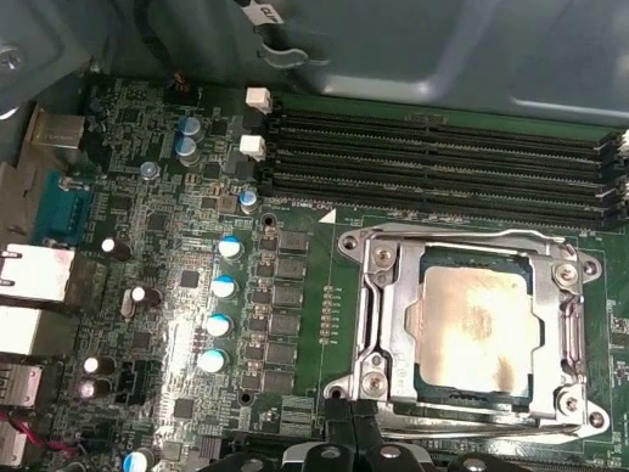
Of the point at (478, 467) and the cpu cover at (567, 304), the camera is farther from the cpu cover at (567, 304).
The distance between the lens and the point at (304, 105) is two hundred one millimetres.
The camera sees the point at (415, 327) at a depth of one hundred seventy-three millimetres.
As for the point at (466, 318) and the point at (391, 112), the farther away is the point at (391, 112).
Relative to the camera, the point at (125, 173) sits at a depth of one hundred ninety-two millimetres.
distance from the point at (125, 173) to the cpu cover at (567, 304) is roughly one hundred seventy-seven millimetres
